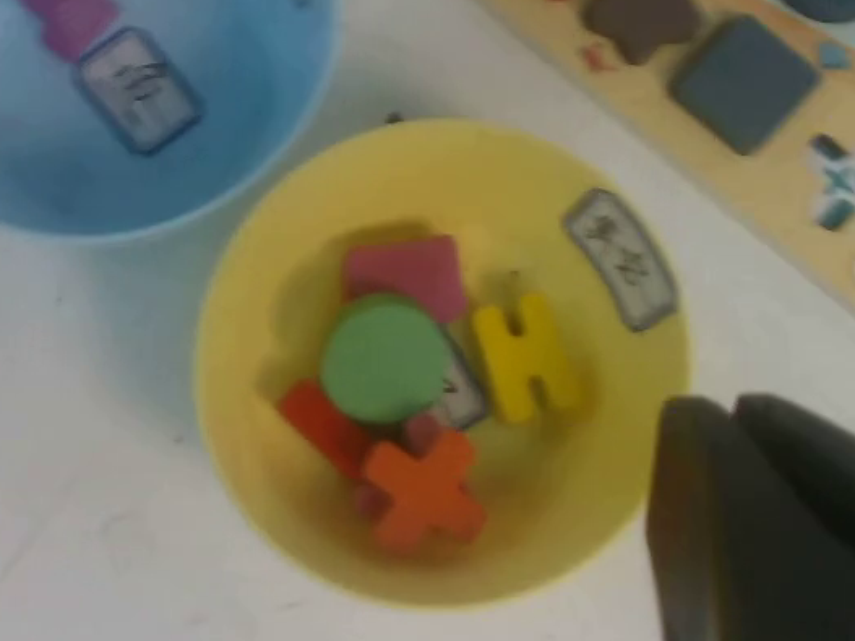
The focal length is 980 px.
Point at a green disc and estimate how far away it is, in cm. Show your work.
Position in the image: (388, 356)
Endpoints: (368, 421), (405, 298)
Apparent span = sqrt((405 - 368)**2 + (421 - 298)**2) = 128 px
Physical span ~ 3.4 cm
Depth = focal length * physical span / apparent span = 980 * 3.4 / 128 = 26.0 cm
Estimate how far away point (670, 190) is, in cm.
29.5
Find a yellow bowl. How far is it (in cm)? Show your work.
Position in the image: (562, 482)
Endpoints: (318, 158), (553, 577)
Apparent span = sqrt((553 - 318)**2 + (577 - 158)**2) = 480 px
Physical span ~ 11.4 cm
Depth = focal length * physical span / apparent span = 980 * 11.4 / 480 = 23.3 cm
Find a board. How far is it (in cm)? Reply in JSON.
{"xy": [774, 189], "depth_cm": 29.2}
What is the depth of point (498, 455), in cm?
26.9
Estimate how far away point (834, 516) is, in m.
0.090
